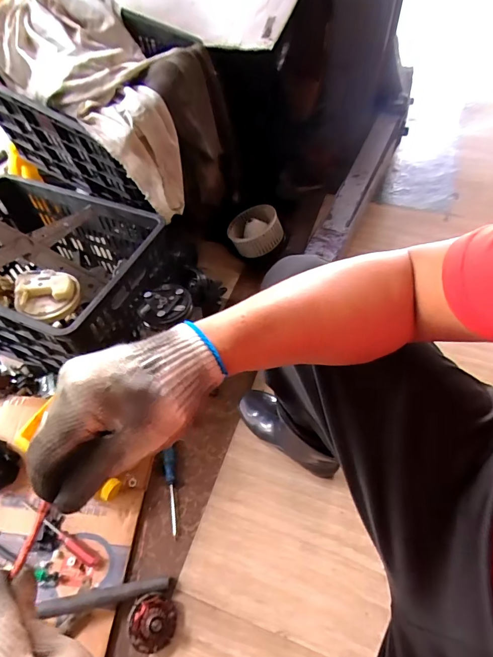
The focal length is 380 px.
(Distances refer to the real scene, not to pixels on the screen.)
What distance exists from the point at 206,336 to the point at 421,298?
0.643 feet

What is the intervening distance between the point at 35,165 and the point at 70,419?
1123 millimetres

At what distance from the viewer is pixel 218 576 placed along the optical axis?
2.262 feet

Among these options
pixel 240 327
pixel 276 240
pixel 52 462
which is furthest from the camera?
pixel 276 240

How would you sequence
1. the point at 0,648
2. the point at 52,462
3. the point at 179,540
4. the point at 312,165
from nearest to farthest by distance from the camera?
the point at 0,648 < the point at 52,462 < the point at 179,540 < the point at 312,165

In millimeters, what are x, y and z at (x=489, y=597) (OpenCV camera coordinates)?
(218, 241, 343)

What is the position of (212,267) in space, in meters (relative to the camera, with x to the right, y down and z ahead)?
(-0.104, -0.184, 1.159)

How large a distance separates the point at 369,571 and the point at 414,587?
1.193 ft

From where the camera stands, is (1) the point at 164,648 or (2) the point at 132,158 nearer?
(1) the point at 164,648

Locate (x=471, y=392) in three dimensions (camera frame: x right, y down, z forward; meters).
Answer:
(0.249, 0.070, 0.423)

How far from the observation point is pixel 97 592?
649 mm

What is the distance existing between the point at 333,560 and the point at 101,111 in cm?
98.9

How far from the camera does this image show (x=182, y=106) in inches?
31.79

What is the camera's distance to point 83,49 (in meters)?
0.806

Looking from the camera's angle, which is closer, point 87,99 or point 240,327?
point 240,327

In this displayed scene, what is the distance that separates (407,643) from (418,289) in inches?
12.66

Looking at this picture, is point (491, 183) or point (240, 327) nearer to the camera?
point (240, 327)

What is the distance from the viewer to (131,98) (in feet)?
2.544

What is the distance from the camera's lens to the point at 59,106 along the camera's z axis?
2.723 ft

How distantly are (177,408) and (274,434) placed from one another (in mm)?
582

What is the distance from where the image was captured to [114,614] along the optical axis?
665 millimetres

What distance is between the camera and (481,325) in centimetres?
28.6

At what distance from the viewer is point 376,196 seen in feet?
4.648
